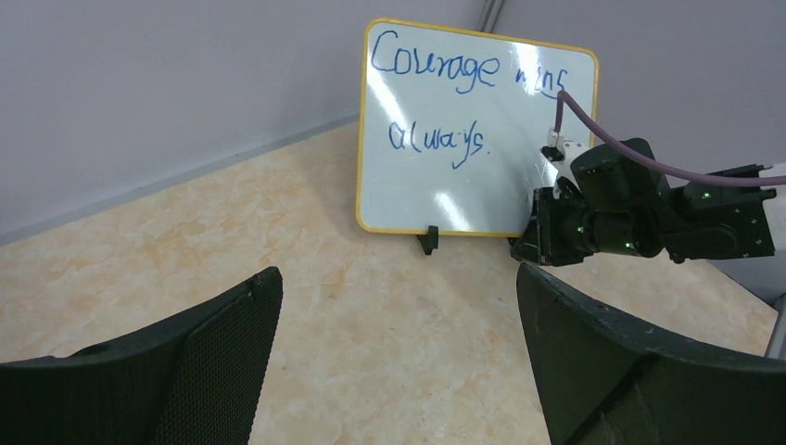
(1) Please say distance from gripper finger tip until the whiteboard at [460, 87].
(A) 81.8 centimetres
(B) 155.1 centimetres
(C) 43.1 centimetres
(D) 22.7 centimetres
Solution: C
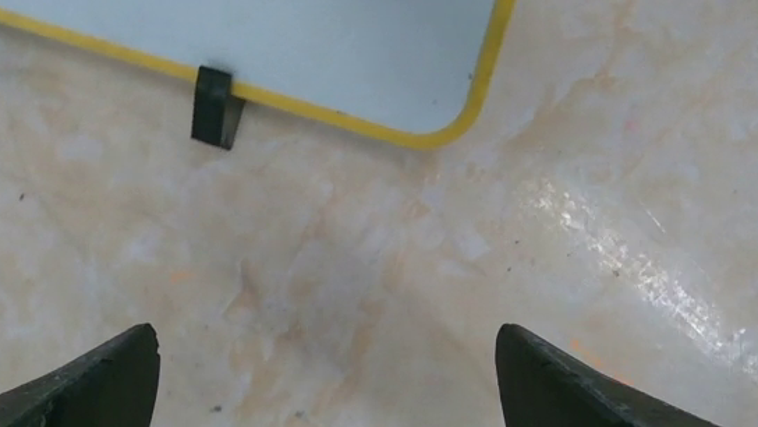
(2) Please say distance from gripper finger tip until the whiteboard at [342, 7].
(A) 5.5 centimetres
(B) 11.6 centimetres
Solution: B
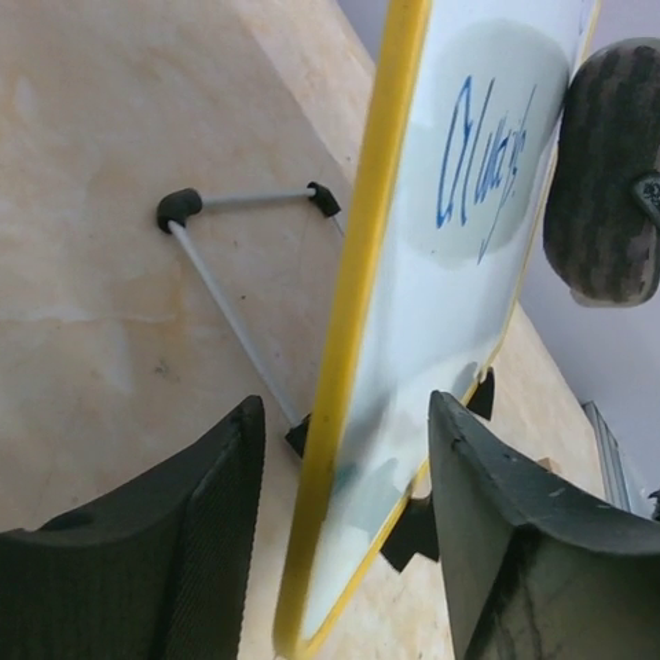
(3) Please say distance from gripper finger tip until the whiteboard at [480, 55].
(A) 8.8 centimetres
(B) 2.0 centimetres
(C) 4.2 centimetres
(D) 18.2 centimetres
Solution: A
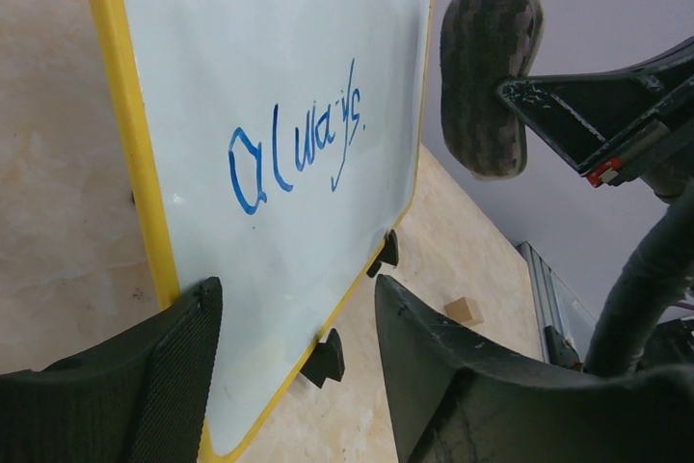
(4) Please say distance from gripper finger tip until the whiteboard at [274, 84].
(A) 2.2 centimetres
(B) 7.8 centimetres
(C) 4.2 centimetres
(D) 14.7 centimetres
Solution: B
